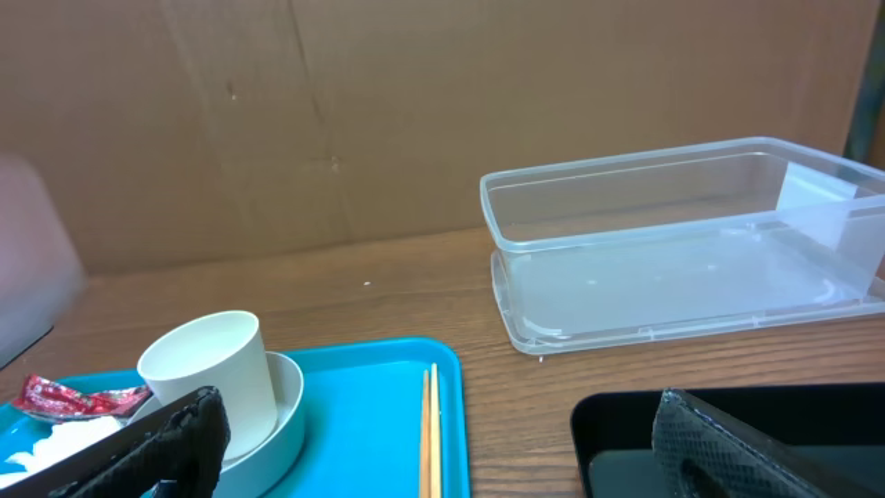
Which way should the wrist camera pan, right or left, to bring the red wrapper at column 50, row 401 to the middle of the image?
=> left
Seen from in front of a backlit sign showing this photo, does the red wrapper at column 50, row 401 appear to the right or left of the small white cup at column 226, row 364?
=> left
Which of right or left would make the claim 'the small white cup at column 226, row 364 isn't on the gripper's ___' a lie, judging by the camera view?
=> left
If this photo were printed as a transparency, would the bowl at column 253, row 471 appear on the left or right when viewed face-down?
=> right
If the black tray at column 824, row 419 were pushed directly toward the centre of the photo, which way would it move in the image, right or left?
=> left
